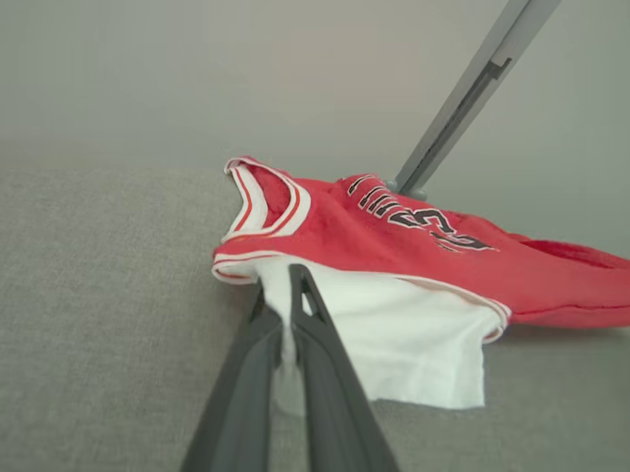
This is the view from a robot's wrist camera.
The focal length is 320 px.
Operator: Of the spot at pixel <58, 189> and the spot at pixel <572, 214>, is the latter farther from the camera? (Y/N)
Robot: Y.
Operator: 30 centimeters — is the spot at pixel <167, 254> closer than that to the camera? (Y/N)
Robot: Y.
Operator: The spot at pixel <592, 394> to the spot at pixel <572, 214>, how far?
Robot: Measured in 3D, the distance from the spot at pixel <592, 394> to the spot at pixel <572, 214> is 65.1 centimeters.
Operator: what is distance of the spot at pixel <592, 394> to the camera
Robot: The spot at pixel <592, 394> lies at roughly 23.5 centimeters from the camera.
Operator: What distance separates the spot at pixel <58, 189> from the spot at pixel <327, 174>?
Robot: From the spot at pixel <58, 189> to the spot at pixel <327, 174> it is 47.1 centimeters.
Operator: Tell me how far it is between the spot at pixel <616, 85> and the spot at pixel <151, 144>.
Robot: The segment joining the spot at pixel <616, 85> and the spot at pixel <151, 144> has a length of 79.5 centimeters.
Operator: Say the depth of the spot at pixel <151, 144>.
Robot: The scene depth at the spot at pixel <151, 144> is 55.5 centimeters.
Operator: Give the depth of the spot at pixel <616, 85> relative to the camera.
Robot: The spot at pixel <616, 85> lies at roughly 54.7 centimeters from the camera.
